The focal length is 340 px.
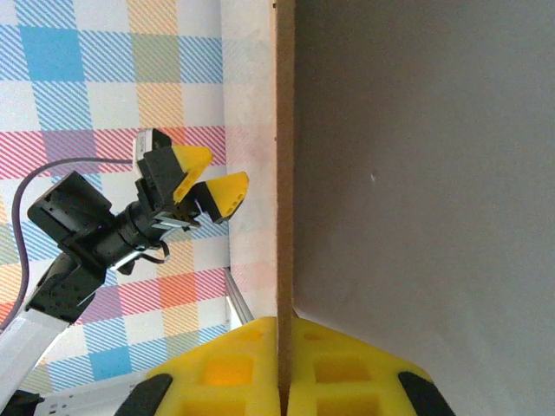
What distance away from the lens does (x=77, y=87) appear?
631 millimetres

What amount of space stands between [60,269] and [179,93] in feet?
1.410

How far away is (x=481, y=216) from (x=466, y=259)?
0.026 m

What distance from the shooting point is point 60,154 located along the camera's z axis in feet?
2.146

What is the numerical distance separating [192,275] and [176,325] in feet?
0.481

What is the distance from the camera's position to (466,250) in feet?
0.593

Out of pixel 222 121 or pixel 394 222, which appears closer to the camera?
pixel 394 222

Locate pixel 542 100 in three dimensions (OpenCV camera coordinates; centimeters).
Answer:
(11.0, -4.4, 13.8)

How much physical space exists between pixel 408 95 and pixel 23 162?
70.2 centimetres

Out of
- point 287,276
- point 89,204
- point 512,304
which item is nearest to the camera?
point 287,276

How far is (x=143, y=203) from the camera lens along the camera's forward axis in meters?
0.361

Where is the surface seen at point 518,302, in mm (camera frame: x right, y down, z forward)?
(115, 44, 158)

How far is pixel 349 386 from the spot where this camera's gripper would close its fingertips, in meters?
0.035

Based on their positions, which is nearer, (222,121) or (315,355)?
(315,355)

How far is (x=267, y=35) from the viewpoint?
41.8 centimetres

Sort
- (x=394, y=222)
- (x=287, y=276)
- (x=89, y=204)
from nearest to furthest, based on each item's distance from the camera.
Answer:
(x=287, y=276)
(x=394, y=222)
(x=89, y=204)

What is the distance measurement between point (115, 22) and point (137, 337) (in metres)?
0.698

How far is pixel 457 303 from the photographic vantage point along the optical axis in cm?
19.1

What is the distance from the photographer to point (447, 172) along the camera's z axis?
0.609 ft

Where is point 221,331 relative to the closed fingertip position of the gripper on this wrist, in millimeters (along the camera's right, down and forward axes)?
(-143, 299, 834)

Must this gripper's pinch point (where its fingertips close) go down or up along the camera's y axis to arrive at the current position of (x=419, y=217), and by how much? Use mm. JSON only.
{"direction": "up", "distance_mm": 30}

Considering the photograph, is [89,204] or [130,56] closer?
[89,204]

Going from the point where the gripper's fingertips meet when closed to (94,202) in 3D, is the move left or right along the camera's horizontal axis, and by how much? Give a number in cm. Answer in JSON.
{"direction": "left", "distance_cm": 21.1}

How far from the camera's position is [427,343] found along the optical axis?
0.215 metres

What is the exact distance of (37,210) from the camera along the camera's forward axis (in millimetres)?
375

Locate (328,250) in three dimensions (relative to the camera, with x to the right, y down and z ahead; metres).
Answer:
(0.052, 0.039, 0.322)

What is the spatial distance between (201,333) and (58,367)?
0.335 metres
